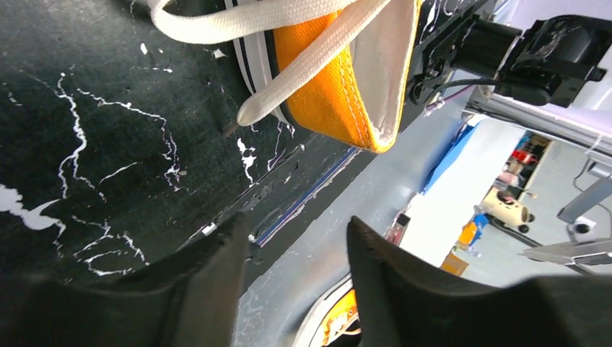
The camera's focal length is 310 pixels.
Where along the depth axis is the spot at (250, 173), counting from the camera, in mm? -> 208 millimetres
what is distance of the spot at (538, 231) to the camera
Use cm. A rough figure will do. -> 255 centimetres
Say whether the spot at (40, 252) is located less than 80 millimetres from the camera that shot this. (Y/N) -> N
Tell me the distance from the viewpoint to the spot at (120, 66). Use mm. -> 113 millimetres
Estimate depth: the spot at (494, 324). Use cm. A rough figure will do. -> 4 centimetres
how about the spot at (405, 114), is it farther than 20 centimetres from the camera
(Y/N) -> Y
